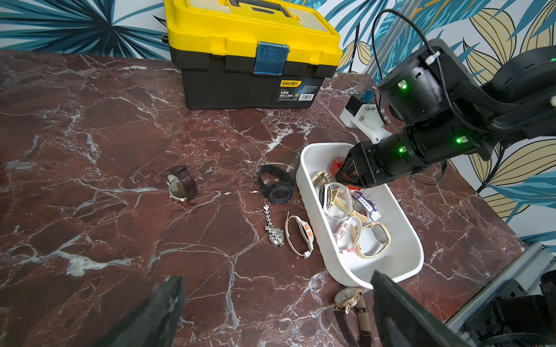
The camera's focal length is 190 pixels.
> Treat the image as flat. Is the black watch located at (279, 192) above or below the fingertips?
Above
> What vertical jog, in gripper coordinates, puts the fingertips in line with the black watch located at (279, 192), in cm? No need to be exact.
down by 9
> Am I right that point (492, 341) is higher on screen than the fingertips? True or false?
False
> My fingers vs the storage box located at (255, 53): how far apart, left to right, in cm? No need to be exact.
left by 4
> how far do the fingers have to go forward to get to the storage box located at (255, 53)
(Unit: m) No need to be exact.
0.36
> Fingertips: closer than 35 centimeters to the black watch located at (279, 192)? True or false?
True
